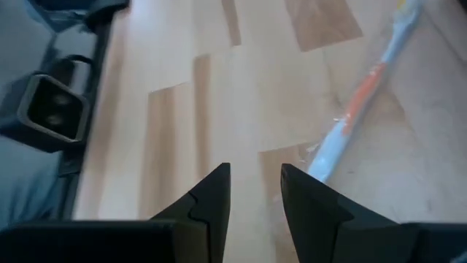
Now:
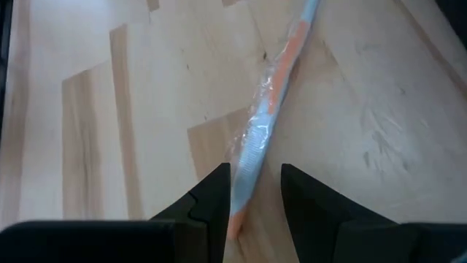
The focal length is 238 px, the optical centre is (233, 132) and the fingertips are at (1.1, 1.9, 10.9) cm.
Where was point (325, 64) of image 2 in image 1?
[394, 113]
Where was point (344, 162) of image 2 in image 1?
[402, 205]
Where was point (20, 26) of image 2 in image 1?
[118, 44]
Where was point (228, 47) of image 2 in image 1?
[302, 86]
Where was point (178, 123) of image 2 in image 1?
[250, 145]
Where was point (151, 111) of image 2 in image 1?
[226, 132]
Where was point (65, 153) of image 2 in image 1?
[145, 156]
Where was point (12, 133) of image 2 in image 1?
[100, 133]
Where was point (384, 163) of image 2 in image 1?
[445, 210]
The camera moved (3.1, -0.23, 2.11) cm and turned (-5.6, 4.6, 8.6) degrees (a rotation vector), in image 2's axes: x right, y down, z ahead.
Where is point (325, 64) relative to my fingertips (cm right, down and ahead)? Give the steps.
Match in image 1: (394, 113)
Lens distortion: small
With the camera's turn undone = (394, 113) rotated by (5.6, -4.6, -8.6) degrees = (364, 69)
Disparity in x = 364 - 325 = 39 px
Pixels from centre = 364 - 233 = 131 px
Depth = (focal length * move right - pixels from centre * move ahead) / disparity = (238 * 3.1 - 131 * 2.11) / 39 = (737.8 - 276.41) / 39 = 461.39 / 39 = 11.8 cm
Right of the camera = (x - centre x) * depth / focal length = (325 - 233) * 11.8 / 238 = 4.6 cm
Down from the camera = (y - centre y) * depth / focal length = (64 - 132) * 11.8 / 238 = -3.4 cm
From the fingertips = (right, down, depth) - fingertips = (4.6, -3.4, 11.8) - (1.1, 1.9, 10.9) = (3.5, -5.3, 0.9) cm
Would closing now pinch that exact spot? no
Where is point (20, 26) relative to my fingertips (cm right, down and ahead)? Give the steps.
Match in image 1: (118, 44)
Lens distortion: small
With the camera's turn undone = (118, 44) rotated by (5.6, -4.6, -8.6) degrees = (73, 33)
Disparity in x = 73 - 20 = 53 px
Pixels from centre = 73 - 233 = -160 px
Depth = (focal length * move right - pixels from centre * move ahead) / disparity = (238 * 3.1 - (-160) * 2.11) / 53 = (737.8 - (-337.6)) / 53 = 1075.4 / 53 = 20.3 cm
Right of the camera: about -18.4 cm
Down from the camera: about -9.1 cm
From the fingertips = (right, down, depth) - fingertips = (-18.4, -9.1, 20.3) - (1.1, 1.9, 10.9) = (-19.5, -11.0, 9.4) cm
Would closing now pinch that exact spot? no
